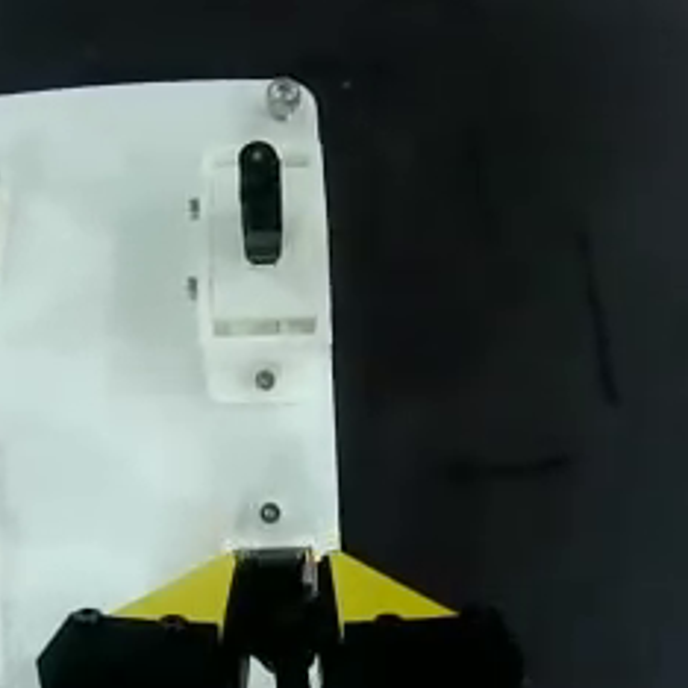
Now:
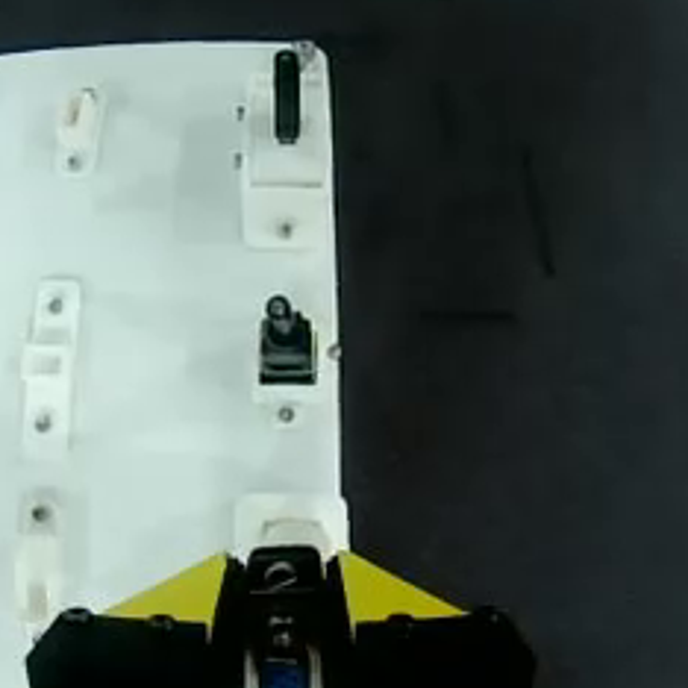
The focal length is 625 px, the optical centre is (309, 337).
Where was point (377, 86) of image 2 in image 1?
[381, 140]
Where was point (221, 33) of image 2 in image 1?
[177, 70]
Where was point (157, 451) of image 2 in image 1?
hidden
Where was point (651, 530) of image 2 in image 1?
out of view
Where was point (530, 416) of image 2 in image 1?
[581, 587]
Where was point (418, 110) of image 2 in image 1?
[438, 173]
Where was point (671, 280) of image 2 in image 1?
out of view
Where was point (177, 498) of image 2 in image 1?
out of view
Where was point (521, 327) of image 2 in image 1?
[574, 476]
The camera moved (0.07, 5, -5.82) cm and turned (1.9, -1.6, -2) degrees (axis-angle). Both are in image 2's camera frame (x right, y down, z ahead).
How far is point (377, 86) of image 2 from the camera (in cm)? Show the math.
Match in image 1: (381, 140)
Lens distortion: too large to triangulate
Depth by eye ≈ 24.0 cm
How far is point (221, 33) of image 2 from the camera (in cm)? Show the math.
Match in image 1: (177, 70)
Lens distortion: too large to triangulate
Depth by eye ≈ 24.2 cm
